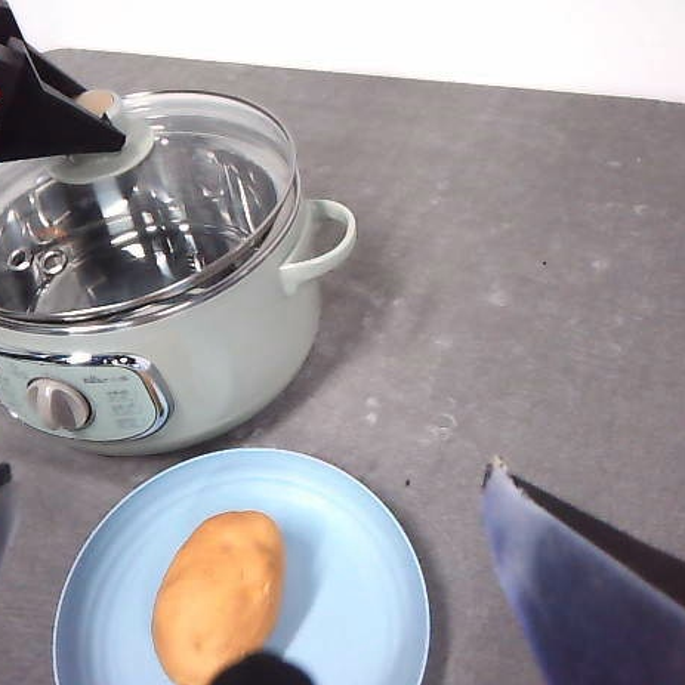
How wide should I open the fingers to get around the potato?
Approximately 0.060 m.
